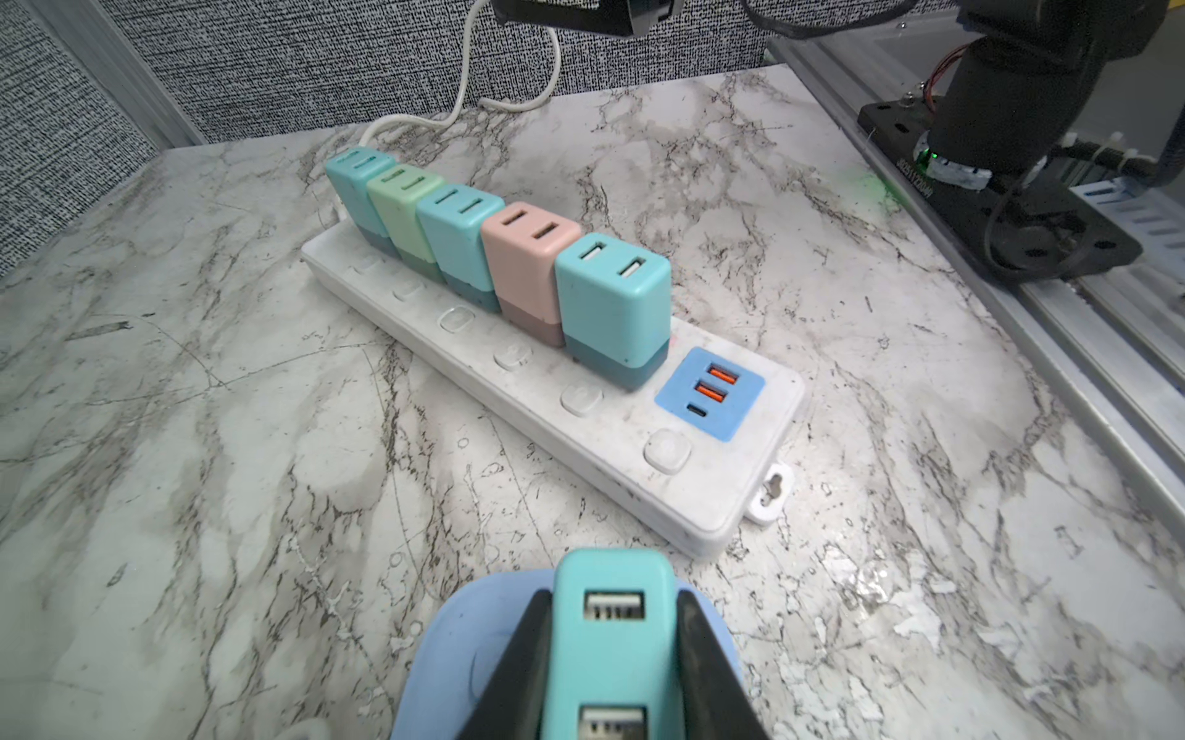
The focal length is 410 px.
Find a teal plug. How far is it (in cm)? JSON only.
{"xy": [615, 695], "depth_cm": 6.5}
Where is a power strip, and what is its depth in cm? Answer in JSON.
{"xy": [685, 479], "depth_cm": 13.8}
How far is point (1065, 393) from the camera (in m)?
0.178
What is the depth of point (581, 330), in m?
0.155
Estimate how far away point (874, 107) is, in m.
0.313
